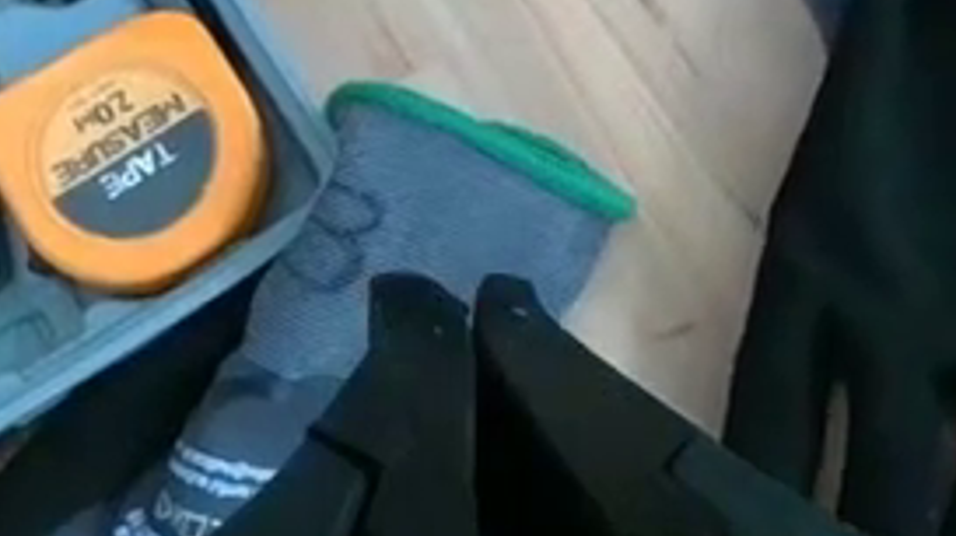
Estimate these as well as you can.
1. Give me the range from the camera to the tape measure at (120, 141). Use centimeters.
25.3
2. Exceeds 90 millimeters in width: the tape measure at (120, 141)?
Nope
